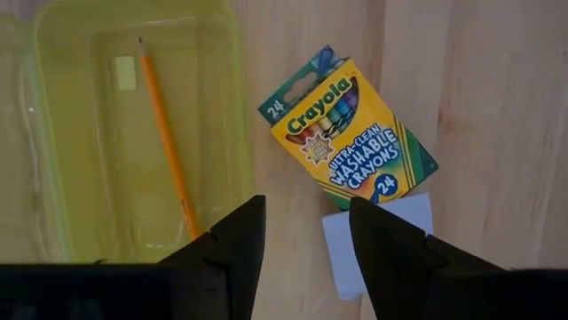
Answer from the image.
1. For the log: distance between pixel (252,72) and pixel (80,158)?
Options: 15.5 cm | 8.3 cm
15.5 cm
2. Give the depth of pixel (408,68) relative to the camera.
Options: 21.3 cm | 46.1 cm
21.3 cm
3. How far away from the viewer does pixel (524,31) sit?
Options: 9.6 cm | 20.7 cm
20.7 cm
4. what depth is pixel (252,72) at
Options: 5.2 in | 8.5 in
8.5 in
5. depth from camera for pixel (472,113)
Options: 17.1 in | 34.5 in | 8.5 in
8.5 in
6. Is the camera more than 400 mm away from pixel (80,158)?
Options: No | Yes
No
